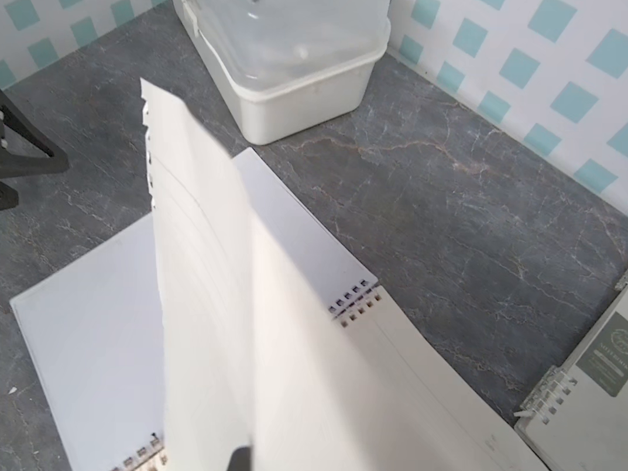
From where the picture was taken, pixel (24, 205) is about 34.9 centimetres away.
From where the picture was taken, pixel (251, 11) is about 30.7 centimetres away.
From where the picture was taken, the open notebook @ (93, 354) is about 29.3 centimetres away.
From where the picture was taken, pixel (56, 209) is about 35.1 centimetres away.
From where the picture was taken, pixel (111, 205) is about 36.1 centimetres away.
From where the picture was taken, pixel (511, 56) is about 45.3 centimetres away.
